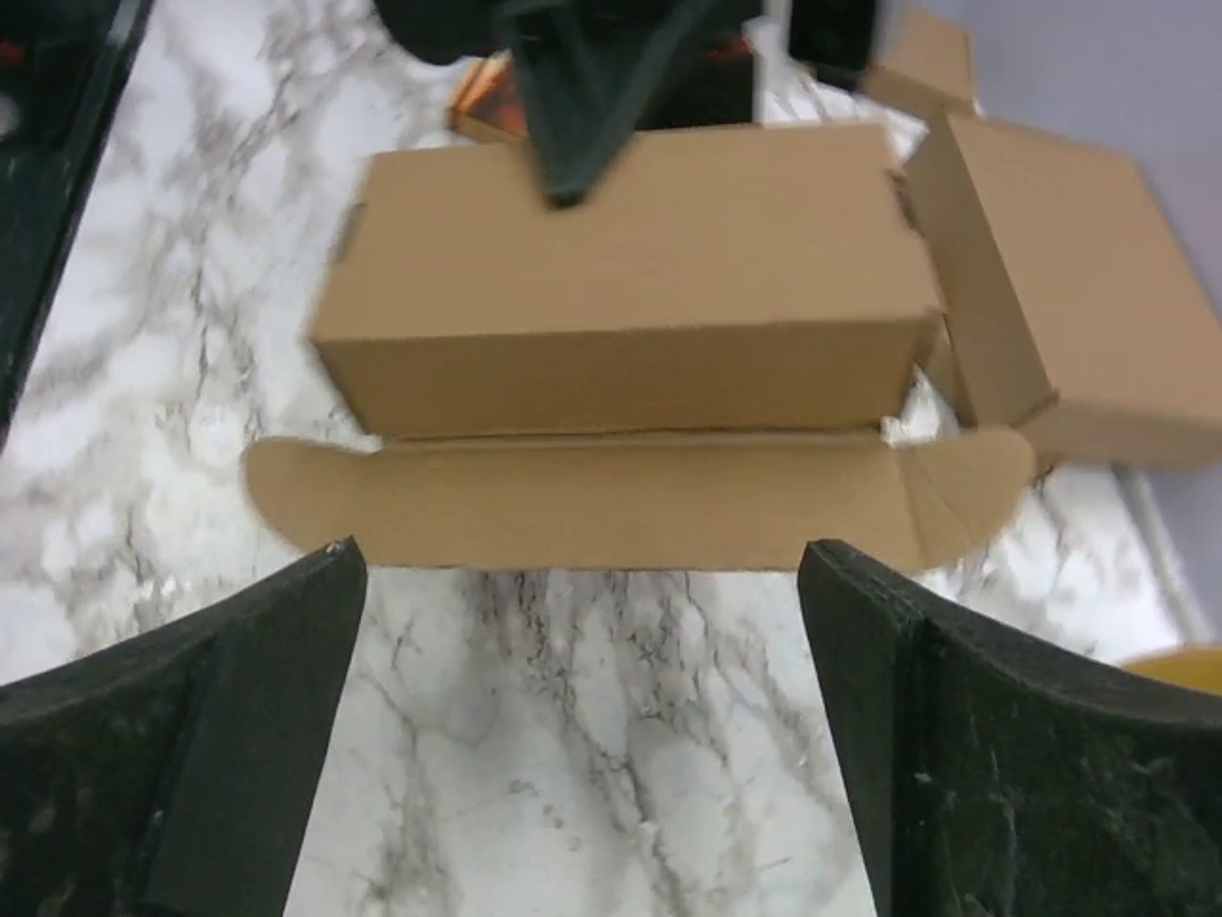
> Is the horizontal gap from the cardboard near 1083,325 to the left edge bigger than half the image width? Format: JSON
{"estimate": "yes"}
> Assuming x increases rightward, does the cardboard near 1083,325 have a smaller x-coordinate than the image's centre pixel? Format: JSON
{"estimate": "no"}
